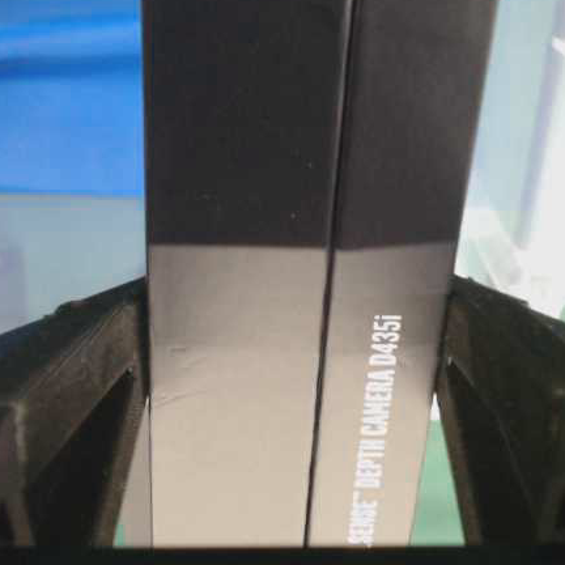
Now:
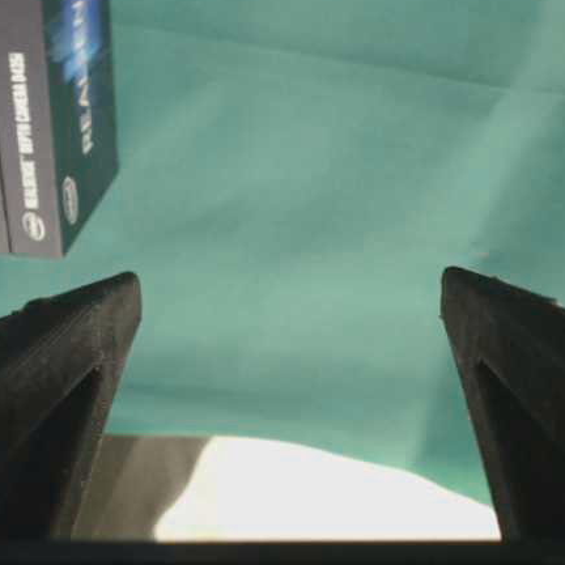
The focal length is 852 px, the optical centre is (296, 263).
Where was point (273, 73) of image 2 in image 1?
hidden
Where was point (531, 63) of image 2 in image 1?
out of view
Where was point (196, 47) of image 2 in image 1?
hidden
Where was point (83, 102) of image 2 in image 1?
hidden
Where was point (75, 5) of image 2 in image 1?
hidden
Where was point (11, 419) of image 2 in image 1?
on the gripper
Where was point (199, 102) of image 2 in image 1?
hidden
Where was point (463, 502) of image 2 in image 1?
out of view
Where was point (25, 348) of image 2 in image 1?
on the gripper
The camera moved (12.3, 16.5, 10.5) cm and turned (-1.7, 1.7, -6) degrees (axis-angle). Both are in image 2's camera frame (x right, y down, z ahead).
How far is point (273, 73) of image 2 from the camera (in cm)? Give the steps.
In image 1: hidden, so can't triangulate
Depth by eye ≈ 39.4 cm
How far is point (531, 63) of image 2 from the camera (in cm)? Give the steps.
In image 1: out of view, so can't triangulate
Depth by eye ≈ 38.3 cm
